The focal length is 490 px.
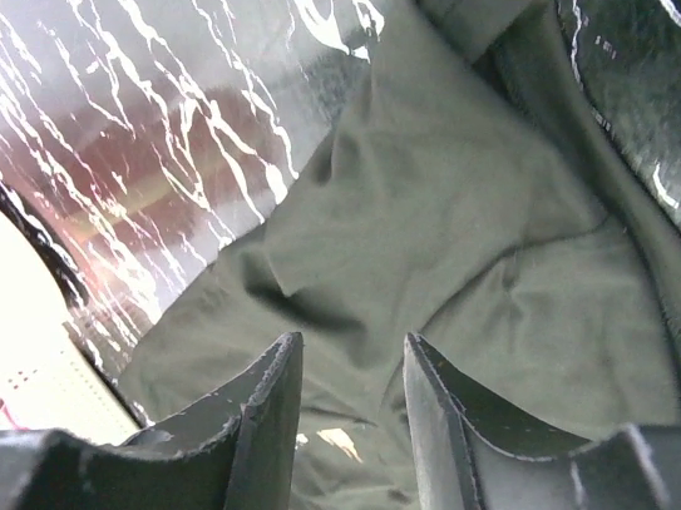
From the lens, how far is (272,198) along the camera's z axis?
10.67 inches

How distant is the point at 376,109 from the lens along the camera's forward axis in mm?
188

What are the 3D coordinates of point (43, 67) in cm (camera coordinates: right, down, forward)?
(-19.9, -12.6, 33.7)

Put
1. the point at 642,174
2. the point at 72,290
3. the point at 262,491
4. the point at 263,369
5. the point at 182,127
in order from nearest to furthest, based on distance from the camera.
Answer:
the point at 262,491, the point at 263,369, the point at 642,174, the point at 182,127, the point at 72,290

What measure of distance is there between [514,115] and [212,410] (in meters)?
0.134

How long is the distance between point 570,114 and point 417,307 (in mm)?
117

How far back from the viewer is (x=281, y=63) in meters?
0.220

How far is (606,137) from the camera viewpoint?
0.157 metres

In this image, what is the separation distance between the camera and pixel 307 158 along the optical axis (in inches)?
9.45

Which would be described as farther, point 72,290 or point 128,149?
point 72,290

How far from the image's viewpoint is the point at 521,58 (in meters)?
0.160

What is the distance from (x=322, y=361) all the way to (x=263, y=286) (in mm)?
59

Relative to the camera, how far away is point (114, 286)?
47.9 centimetres

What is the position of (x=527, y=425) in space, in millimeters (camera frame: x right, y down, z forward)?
(30, 27, 76)

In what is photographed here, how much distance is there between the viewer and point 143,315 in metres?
0.476

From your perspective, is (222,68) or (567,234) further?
(222,68)

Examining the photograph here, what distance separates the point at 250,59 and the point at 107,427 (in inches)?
24.54

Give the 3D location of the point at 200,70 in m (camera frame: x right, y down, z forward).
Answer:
(-0.070, -0.092, 0.252)

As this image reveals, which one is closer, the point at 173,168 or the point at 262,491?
the point at 262,491

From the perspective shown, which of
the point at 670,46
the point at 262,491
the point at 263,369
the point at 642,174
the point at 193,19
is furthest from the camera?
the point at 193,19

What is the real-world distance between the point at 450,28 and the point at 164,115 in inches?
7.26

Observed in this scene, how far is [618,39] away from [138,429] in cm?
75.9

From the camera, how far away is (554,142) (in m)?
0.167
